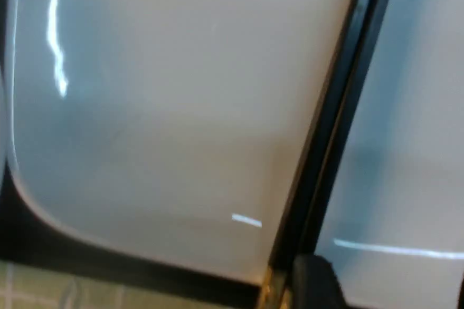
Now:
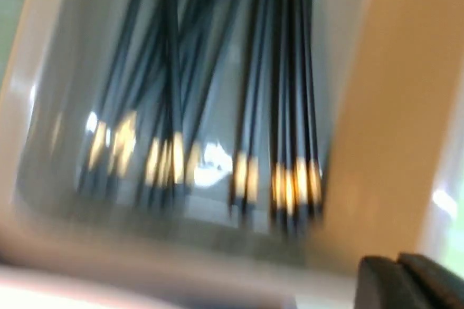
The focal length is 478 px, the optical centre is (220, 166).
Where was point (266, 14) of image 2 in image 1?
out of view
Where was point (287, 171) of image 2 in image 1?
out of view
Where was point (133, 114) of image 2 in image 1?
out of view
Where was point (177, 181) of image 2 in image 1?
out of view
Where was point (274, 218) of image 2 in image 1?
out of view
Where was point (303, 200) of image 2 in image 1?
out of view
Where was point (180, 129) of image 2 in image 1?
out of view
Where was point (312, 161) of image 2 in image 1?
out of view
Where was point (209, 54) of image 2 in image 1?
out of view
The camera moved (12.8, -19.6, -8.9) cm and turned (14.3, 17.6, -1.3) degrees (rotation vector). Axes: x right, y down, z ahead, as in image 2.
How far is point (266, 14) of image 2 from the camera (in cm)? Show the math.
Same point in image 1: out of view, so can't triangulate
Depth by eye ~ 30.6 cm
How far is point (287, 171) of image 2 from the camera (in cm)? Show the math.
Same point in image 1: out of view, so can't triangulate
Depth by eye ~ 31.0 cm
